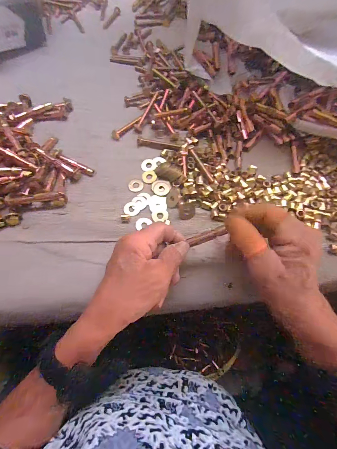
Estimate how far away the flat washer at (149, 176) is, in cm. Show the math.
Edges: (141, 177), (157, 177)
Actual span ≈ 2.2 cm
Apparent span = 157 - 141 = 16 px
Focal length ≈ 240 px
Depth = focal length · actual span / apparent span = 240 · 2.2 / 16 = 33.0 cm
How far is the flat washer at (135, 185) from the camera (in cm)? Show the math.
Edges: (127, 186), (144, 186)
Actual span ≈ 2.2 cm
Apparent span = 144 - 127 = 17 px
Depth = focal length · actual span / apparent span = 240 · 2.2 / 17 = 31.1 cm
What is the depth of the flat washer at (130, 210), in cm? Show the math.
Edges: (123, 209), (140, 209)
Actual span ≈ 2.3 cm
Apparent span = 140 - 123 = 17 px
Depth = focal length · actual span / apparent span = 240 · 2.3 / 17 = 32.5 cm
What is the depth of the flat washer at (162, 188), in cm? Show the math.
Edges: (151, 188), (171, 188)
Actual span ≈ 2.7 cm
Apparent span = 171 - 151 = 20 px
Depth = focal length · actual span / apparent span = 240 · 2.7 / 20 = 32.4 cm
